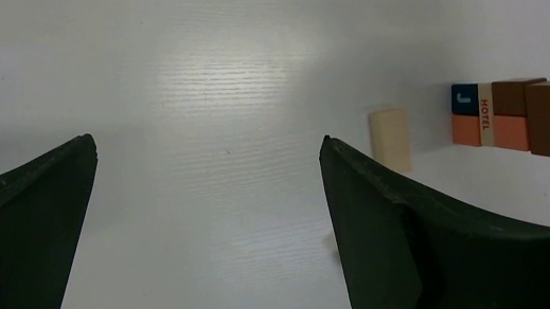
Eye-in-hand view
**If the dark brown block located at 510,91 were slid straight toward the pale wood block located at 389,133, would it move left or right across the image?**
left

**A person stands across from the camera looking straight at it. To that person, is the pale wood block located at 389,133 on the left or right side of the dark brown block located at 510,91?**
right

